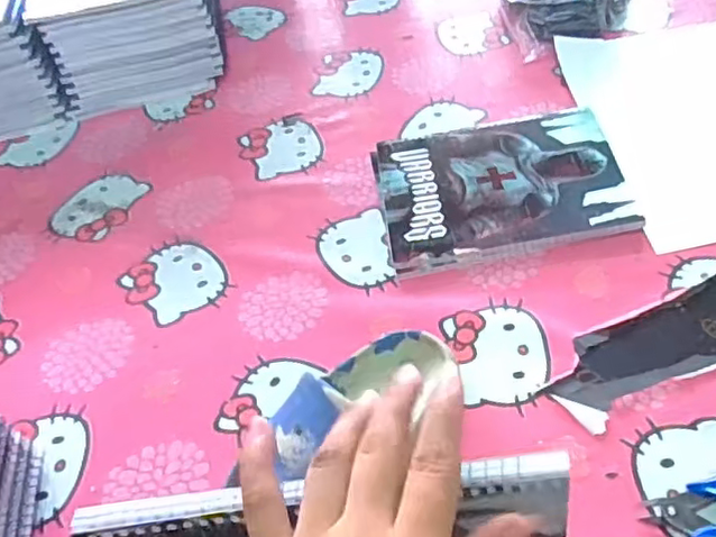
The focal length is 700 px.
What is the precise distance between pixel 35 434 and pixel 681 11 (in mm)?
721

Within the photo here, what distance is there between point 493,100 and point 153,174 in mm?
331

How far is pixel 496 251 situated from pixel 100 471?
0.316 meters

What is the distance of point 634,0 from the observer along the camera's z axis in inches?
29.20

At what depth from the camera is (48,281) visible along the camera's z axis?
23.90 inches

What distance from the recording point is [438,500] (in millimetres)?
260

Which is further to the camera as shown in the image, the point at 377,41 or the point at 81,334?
the point at 377,41

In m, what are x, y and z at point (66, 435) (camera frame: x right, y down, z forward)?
(-0.197, 0.113, 0.511)

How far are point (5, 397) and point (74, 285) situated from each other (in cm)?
10.0

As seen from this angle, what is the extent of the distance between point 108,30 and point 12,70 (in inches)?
3.83

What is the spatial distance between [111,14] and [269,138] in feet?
0.632

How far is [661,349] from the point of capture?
46.6 centimetres

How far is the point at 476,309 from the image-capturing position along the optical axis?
0.514 meters

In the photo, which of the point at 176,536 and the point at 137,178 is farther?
the point at 137,178

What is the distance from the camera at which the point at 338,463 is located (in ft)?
0.922

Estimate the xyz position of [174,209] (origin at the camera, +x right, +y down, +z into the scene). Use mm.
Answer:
(-160, -54, 640)

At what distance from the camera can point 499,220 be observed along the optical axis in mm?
552

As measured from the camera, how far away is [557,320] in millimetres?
495

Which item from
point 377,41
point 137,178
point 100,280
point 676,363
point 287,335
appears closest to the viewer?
point 676,363

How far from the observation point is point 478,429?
1.493ft

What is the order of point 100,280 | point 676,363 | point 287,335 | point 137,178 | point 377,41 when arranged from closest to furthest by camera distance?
point 676,363 → point 287,335 → point 100,280 → point 137,178 → point 377,41

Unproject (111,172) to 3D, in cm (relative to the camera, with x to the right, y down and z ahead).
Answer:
(-23.2, -9.3, 69.1)

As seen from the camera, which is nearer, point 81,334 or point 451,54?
point 81,334
